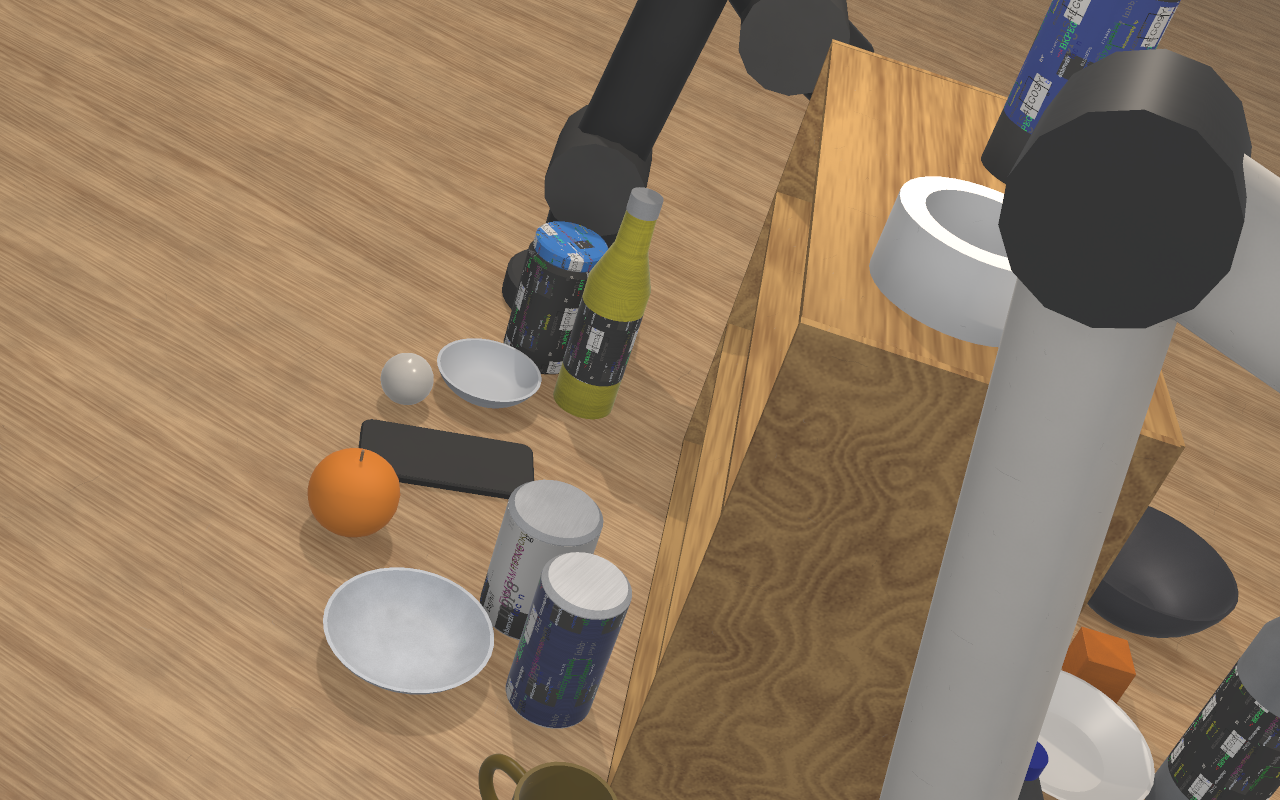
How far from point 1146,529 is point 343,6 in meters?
1.31

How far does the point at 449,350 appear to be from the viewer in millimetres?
1348

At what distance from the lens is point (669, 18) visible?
1297mm

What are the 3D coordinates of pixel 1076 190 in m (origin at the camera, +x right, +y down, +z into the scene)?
(0.142, -0.068, 0.458)

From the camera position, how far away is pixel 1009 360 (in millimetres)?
518

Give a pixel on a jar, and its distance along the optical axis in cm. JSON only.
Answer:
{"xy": [552, 291], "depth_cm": 134.0}

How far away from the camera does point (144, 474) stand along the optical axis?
1.13 m

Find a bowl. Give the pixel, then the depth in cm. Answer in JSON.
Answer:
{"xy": [408, 630], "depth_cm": 106.7}

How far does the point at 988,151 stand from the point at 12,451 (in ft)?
2.56

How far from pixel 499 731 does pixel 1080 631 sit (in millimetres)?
538

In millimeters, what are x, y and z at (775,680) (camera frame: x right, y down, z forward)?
(85, 176, 883)

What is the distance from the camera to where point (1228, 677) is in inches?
42.50

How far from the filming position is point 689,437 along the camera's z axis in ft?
4.47

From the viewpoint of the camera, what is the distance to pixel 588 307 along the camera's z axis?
4.271ft

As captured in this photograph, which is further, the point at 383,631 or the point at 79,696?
the point at 383,631

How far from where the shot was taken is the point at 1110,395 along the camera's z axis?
500mm

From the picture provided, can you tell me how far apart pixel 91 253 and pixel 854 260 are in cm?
84.2

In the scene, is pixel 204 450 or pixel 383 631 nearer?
pixel 383 631

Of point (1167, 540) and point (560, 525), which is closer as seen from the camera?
point (560, 525)
